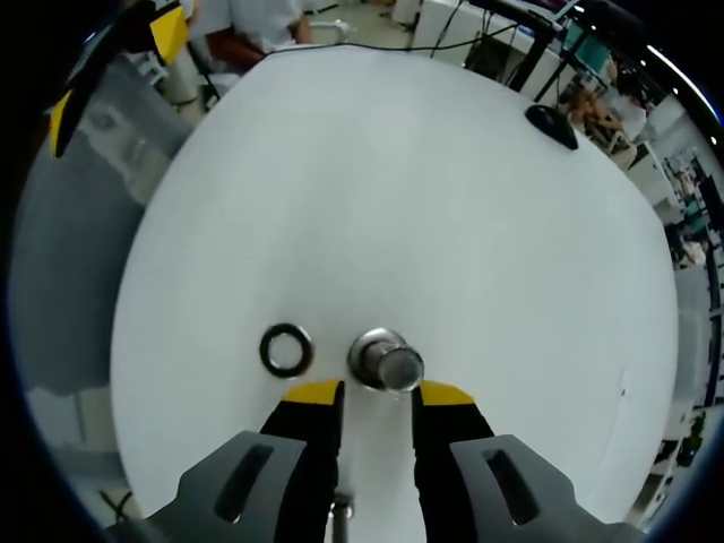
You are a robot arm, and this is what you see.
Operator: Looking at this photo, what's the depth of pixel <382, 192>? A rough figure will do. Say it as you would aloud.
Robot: One hundred seventy-four millimetres.
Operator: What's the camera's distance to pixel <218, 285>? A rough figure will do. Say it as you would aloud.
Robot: One hundred forty-three millimetres.
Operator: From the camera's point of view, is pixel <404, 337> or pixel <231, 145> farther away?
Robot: Pixel <231, 145>.
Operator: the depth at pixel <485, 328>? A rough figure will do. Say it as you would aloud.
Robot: One hundred fifty-five millimetres.
